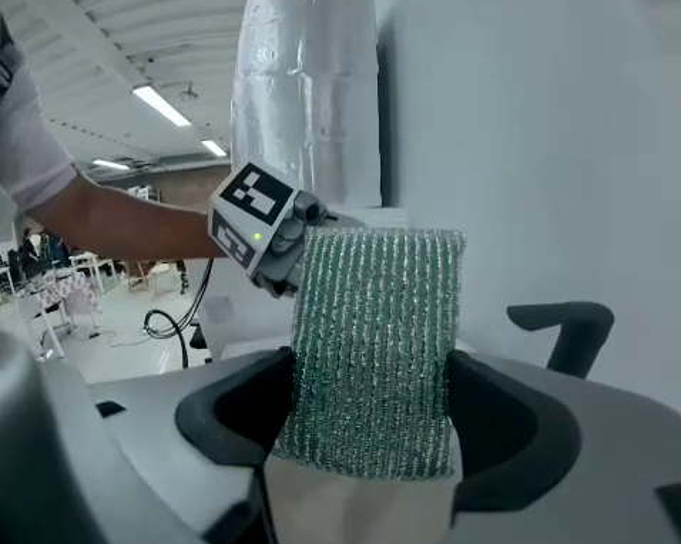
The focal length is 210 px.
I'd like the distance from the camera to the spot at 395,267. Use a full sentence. From the lens, the spot at 395,267 is about 9.5 cm away.
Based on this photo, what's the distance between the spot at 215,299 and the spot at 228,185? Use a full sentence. The vector from the spot at 215,299 to the spot at 228,185 has a length of 33.1 cm.
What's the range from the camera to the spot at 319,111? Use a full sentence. Seen from the camera, the spot at 319,111 lies at a depth of 42.0 cm.
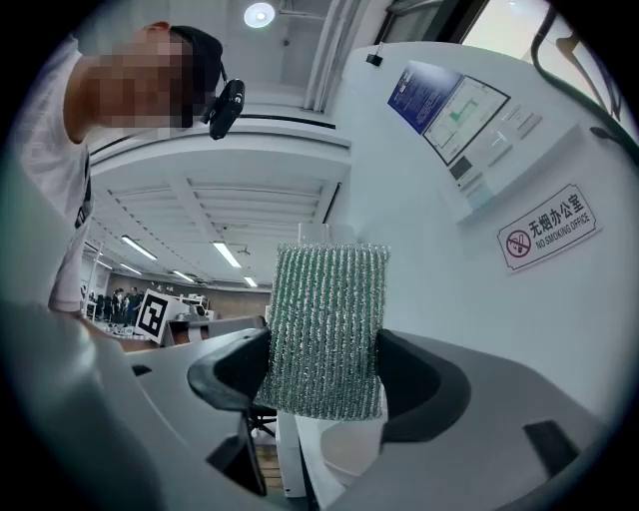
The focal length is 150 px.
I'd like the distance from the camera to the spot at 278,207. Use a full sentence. From the lens, the spot at 278,207 is about 210.6 cm away.
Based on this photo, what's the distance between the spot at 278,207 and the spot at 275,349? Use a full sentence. The vector from the spot at 278,207 to the spot at 275,349 has a length of 226.3 cm.
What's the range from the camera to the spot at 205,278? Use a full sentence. Seen from the camera, the spot at 205,278 lies at a depth of 502.2 cm.
